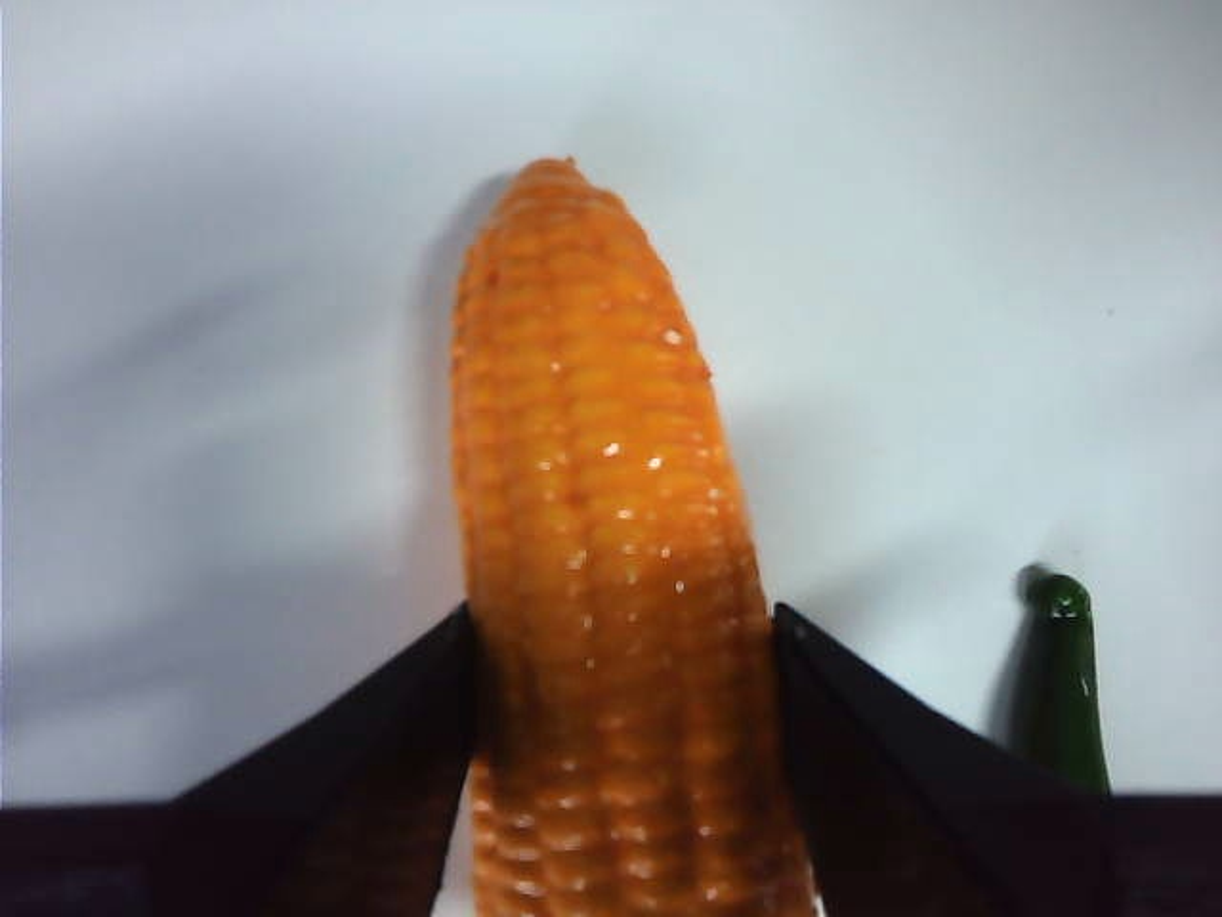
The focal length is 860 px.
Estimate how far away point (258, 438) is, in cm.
15.5
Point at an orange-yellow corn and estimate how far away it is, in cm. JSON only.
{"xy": [631, 782], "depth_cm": 10.7}
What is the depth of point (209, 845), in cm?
6.1
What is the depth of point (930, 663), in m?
0.17
